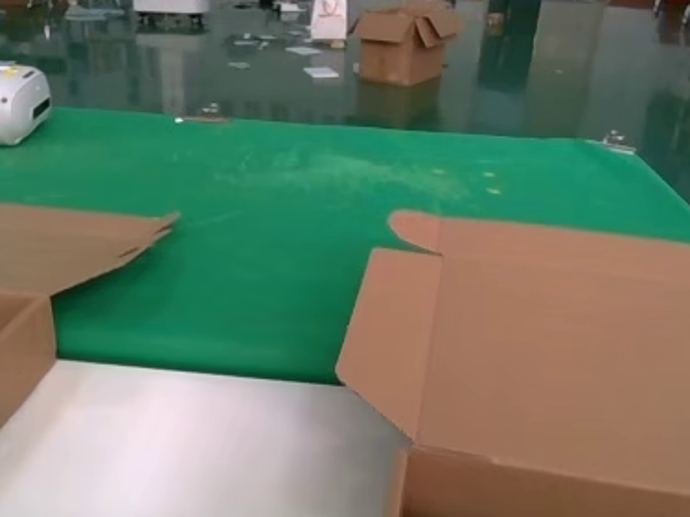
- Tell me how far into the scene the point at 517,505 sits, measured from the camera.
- Maybe 13.2 in.
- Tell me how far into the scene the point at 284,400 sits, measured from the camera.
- Maybe 18.0 in.
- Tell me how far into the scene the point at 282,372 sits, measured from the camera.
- Maybe 18.8 in.
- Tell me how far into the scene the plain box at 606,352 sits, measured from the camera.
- Maybe 15.9 in.
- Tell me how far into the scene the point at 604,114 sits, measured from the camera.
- Maybe 144.3 in.
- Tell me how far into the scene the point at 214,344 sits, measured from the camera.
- Maybe 19.2 in.
